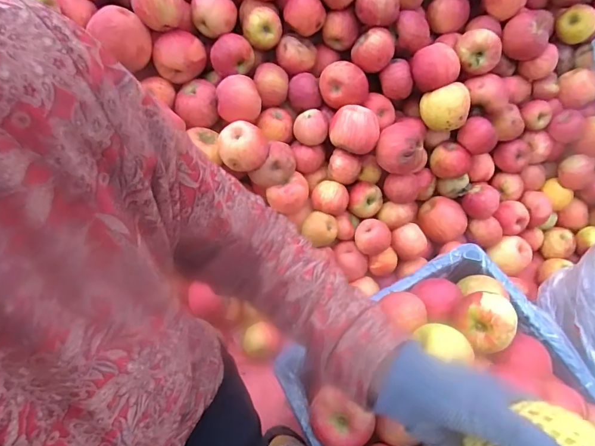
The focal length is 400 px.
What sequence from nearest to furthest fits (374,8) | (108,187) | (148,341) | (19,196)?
(19,196)
(108,187)
(148,341)
(374,8)

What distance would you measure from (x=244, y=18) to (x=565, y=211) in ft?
2.565

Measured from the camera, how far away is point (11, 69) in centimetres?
17.5

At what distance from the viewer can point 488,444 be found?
0.265m

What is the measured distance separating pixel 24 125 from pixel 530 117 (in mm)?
872

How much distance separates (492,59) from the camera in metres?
0.708

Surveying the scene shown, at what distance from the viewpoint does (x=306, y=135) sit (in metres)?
0.726

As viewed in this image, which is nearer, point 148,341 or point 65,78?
point 65,78

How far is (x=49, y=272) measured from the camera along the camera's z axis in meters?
0.202

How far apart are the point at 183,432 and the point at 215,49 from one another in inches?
23.87

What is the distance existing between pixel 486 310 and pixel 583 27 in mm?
678

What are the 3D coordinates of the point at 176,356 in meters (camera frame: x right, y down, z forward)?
(-0.082, 0.092, 0.283)

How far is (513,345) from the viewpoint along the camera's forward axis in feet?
1.593

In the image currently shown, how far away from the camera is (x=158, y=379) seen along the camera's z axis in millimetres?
269

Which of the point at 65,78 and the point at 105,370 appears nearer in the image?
the point at 65,78

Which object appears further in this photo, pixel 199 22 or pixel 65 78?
pixel 199 22

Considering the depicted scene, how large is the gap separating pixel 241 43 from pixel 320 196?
0.305 m

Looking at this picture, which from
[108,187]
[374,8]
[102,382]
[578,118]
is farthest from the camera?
[578,118]

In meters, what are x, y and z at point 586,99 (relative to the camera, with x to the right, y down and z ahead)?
(0.598, -0.257, 0.795)

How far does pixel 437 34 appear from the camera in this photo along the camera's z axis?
2.584ft

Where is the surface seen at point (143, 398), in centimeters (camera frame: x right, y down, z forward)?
(-9.7, 11.1, 26.2)

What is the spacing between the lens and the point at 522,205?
31.91 inches

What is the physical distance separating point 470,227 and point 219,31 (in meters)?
0.615
